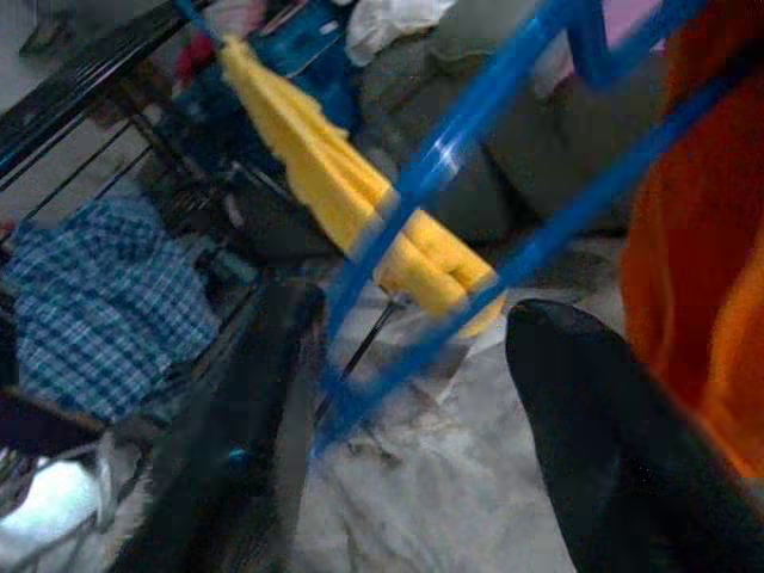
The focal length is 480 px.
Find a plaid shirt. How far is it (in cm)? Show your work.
Position in the image: (112, 309)
Opposite edges: (18, 337), (201, 281)
Size in pixels = sqrt((201 - 18)**2 + (337 - 281)**2) = 191 px
Real size ~ 20.1 cm
Distance = focal length * real size / size in pixels = 480 * 20.1 / 191 = 50.5 cm
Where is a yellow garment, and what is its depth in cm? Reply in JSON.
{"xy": [316, 155], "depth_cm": 62.4}
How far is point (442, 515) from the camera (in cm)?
82.2
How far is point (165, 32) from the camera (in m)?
0.580
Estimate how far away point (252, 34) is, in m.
1.041
